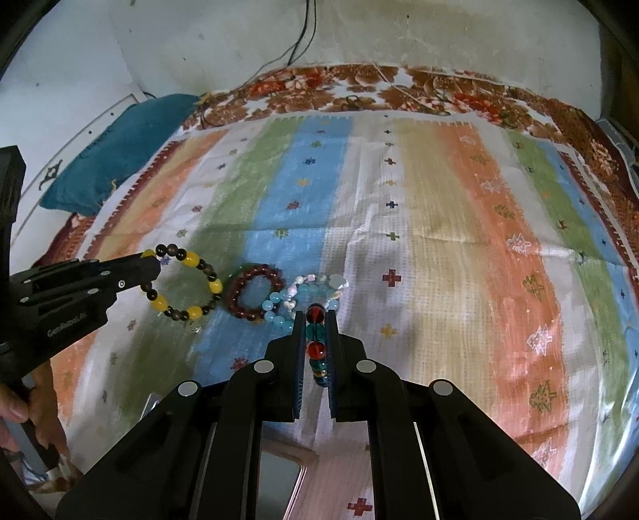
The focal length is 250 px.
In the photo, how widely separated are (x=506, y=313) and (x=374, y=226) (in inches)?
7.65

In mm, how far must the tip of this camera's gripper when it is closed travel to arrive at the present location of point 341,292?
130

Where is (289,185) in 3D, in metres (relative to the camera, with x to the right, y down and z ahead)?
(-0.047, -0.125, 0.387)

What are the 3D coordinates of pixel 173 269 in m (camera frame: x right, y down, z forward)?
(-0.216, 0.010, 0.319)

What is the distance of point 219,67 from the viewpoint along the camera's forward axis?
684 mm

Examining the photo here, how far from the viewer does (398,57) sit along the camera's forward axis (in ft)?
1.88

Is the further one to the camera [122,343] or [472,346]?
[122,343]

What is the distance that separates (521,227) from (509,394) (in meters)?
0.24

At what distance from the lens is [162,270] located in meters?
0.32

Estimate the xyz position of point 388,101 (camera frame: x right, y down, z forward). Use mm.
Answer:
(189, -433, 544)

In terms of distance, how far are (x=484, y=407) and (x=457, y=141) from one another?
1.605ft

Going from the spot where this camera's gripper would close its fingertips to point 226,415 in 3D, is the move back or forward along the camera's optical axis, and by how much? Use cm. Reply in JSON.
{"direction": "back", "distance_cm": 7.6}

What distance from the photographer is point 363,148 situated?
1.368 ft

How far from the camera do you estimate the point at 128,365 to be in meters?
0.23

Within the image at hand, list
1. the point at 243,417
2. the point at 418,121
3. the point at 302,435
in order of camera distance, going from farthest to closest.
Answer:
the point at 418,121, the point at 302,435, the point at 243,417

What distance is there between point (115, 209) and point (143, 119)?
392 mm

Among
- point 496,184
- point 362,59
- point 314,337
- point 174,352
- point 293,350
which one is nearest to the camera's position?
point 293,350

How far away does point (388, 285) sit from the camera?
25.2 cm

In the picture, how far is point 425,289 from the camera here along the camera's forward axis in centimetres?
24.2

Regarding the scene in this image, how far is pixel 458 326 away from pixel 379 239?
13.7 centimetres

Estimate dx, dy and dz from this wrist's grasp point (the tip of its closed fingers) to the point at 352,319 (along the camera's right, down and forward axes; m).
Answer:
(0.033, 0.020, 0.109)

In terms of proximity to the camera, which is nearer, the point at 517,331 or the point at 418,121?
the point at 517,331

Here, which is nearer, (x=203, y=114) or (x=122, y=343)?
(x=122, y=343)

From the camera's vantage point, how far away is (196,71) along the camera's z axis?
0.70 m

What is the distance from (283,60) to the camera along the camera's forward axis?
654mm

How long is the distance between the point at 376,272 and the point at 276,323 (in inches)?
4.66

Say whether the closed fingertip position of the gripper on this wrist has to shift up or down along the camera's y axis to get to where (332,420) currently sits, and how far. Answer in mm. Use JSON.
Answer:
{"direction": "down", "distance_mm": 103}
